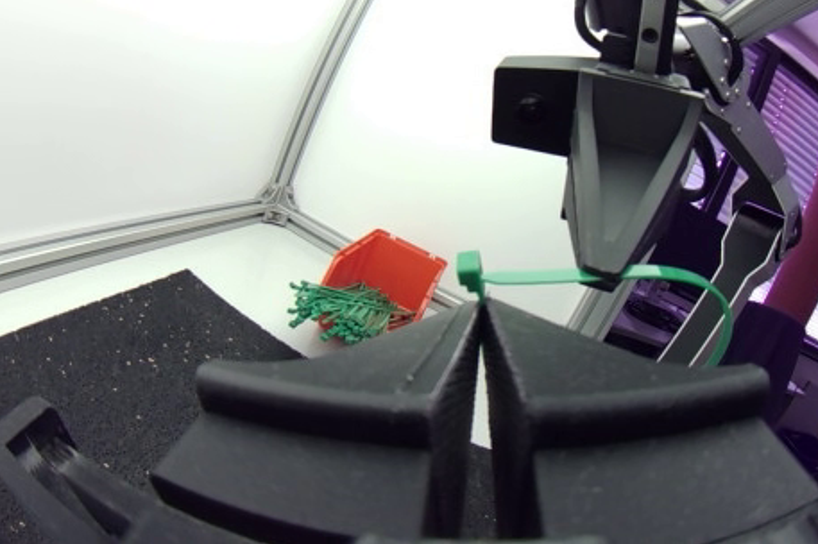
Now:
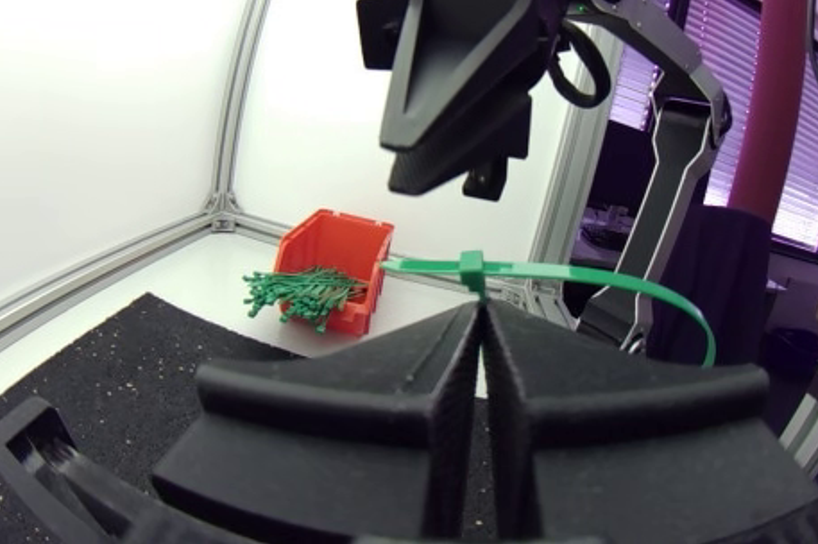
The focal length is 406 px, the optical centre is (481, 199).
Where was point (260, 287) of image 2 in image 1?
[306, 298]
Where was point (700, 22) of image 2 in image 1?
[776, 109]
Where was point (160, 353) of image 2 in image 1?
[188, 335]
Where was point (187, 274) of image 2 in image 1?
[228, 259]
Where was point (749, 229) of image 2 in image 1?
[784, 329]
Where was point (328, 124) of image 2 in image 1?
[403, 145]
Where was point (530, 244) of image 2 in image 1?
[574, 307]
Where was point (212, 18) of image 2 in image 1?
[308, 12]
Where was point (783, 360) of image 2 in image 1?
hidden
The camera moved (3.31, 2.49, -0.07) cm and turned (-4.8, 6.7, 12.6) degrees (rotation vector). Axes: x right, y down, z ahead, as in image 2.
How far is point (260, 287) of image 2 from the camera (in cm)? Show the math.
In image 1: (306, 298)
Lens distortion: too large to triangulate
Estimated depth: about 42.4 cm
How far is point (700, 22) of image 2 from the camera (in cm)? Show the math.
In image 1: (776, 109)
Lens distortion: too large to triangulate
Estimated depth: about 241.0 cm
